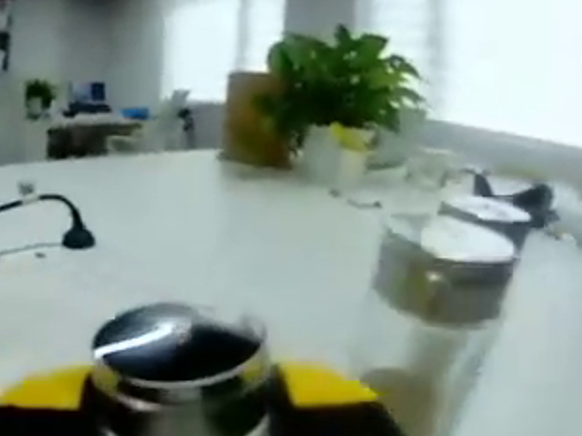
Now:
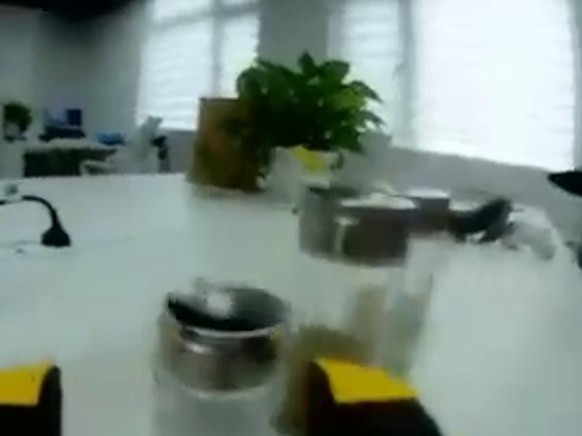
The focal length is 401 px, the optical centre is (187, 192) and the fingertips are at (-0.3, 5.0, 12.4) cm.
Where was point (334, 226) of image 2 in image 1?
[421, 280]
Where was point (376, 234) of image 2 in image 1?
[465, 289]
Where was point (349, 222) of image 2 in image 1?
[438, 278]
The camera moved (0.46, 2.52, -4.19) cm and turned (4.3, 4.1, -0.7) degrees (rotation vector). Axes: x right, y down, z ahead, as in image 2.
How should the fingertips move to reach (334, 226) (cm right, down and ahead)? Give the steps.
In image 1: (421, 280)
Lens distortion: too large to triangulate
Estimated depth ≈ 15.8 cm
Right of the camera ≈ 6.1 cm
Down from the camera ≈ 1.4 cm
From the fingertips = (right, down, depth) - fingertips = (6.1, 1.4, 15.8) - (-0.3, 5.0, 12.4) = (6.4, -3.6, 3.4) cm
Is that point where the fingertips would close? no
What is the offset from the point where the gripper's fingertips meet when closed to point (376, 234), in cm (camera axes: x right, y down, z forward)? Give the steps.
In image 1: (465, 289)
Lens distortion: too large to triangulate
Estimated depth ≈ 15.0 cm
Right of the camera ≈ 7.7 cm
Down from the camera ≈ 1.7 cm
From the fingertips = (right, down, depth) - fingertips = (7.7, 1.7, 15.0) - (-0.3, 5.0, 12.4) = (8.0, -3.3, 2.6) cm
Is that point where the fingertips would close? no
